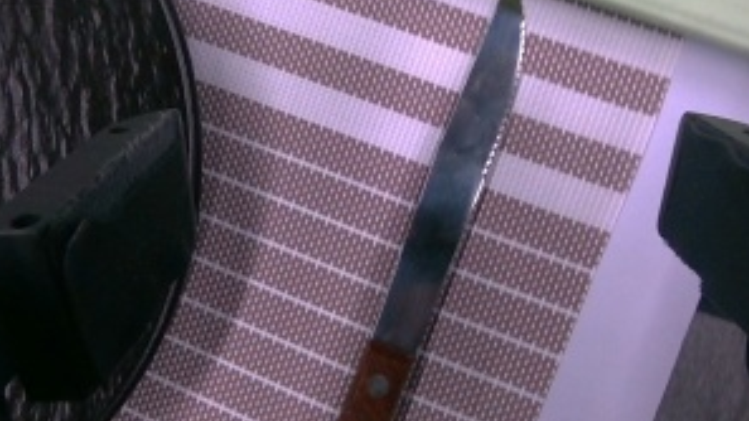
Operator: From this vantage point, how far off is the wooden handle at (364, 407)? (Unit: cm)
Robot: 15 centimetres
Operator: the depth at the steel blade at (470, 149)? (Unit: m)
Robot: 0.15 metres
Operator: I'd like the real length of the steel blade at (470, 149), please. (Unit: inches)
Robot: 4 inches
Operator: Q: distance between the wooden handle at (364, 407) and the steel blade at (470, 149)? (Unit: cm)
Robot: 7 centimetres
